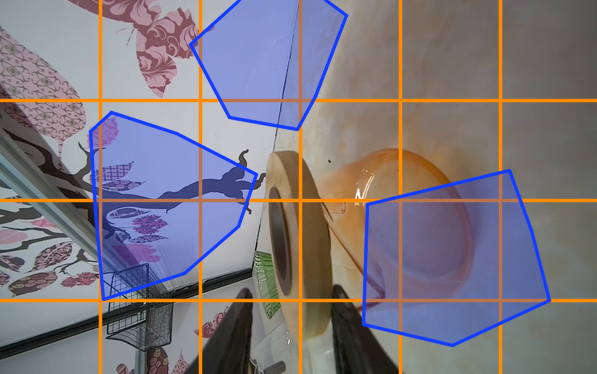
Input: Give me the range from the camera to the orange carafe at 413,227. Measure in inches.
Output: 6.2
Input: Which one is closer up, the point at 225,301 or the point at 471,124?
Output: point at 471,124
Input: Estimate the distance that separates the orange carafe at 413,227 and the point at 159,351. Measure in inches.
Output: 40.7
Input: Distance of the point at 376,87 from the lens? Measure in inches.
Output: 6.9
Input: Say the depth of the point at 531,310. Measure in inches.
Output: 4.1
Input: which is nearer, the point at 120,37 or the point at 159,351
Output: point at 120,37
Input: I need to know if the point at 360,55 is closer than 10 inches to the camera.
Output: yes
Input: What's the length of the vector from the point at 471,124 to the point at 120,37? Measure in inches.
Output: 16.1
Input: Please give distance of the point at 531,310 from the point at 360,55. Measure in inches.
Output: 7.6
